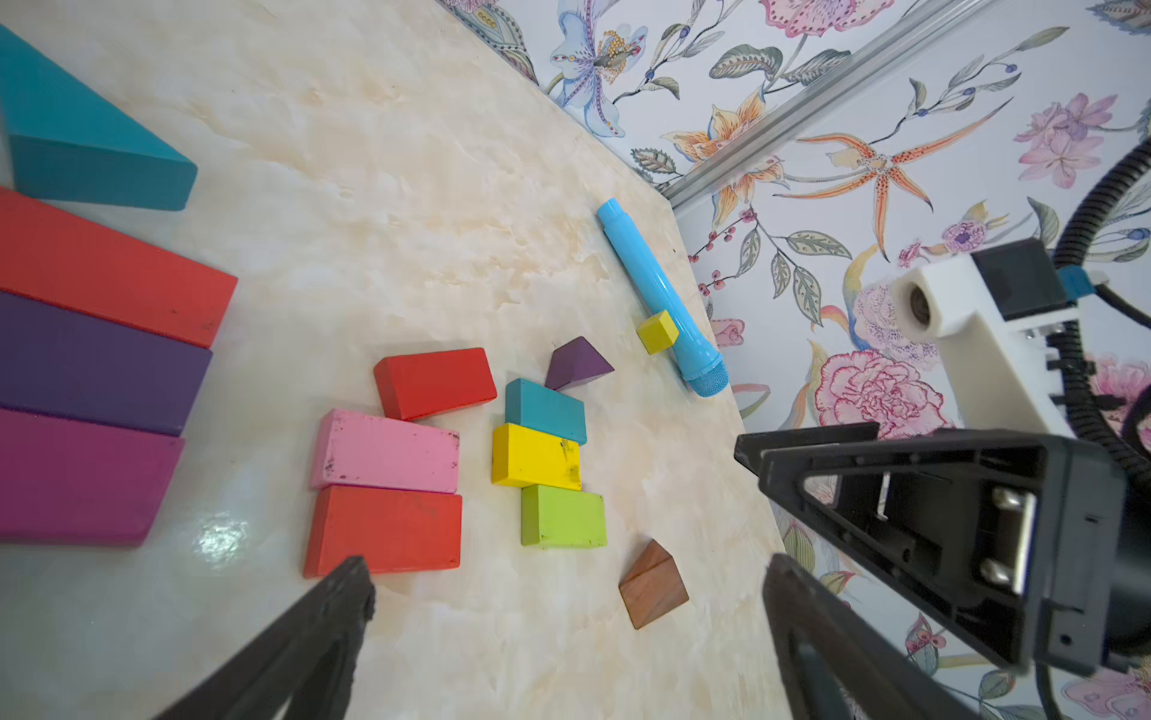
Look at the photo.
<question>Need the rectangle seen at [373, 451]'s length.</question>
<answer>2.4 inches</answer>
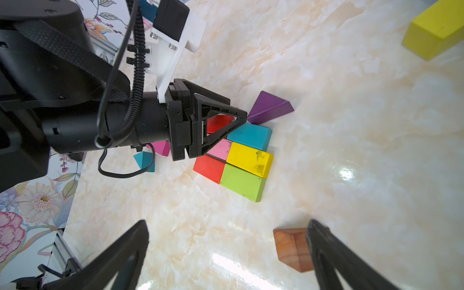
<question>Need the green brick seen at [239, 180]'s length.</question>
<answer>2.4 inches</answer>
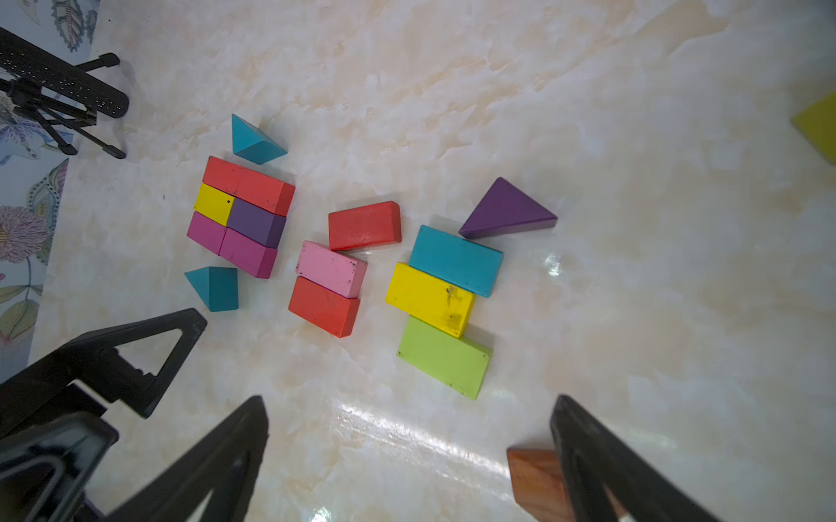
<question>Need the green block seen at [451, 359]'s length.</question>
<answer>2.4 inches</answer>
